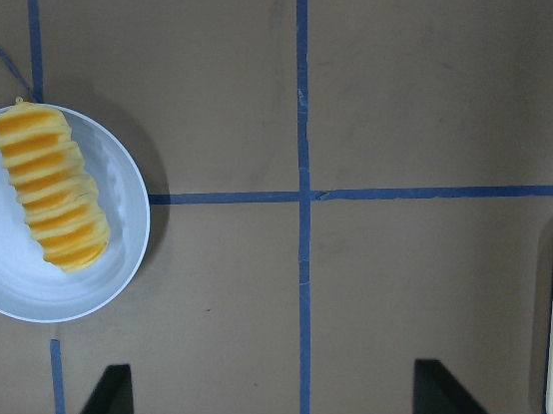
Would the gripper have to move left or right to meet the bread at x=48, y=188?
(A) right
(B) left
(B)
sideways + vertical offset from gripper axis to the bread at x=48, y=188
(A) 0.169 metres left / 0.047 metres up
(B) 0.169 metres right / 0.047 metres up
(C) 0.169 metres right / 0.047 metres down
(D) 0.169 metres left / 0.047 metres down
(A)
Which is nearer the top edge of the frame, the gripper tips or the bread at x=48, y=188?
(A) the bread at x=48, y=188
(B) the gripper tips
(A)
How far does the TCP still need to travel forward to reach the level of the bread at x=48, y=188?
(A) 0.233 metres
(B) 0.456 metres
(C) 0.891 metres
(A)
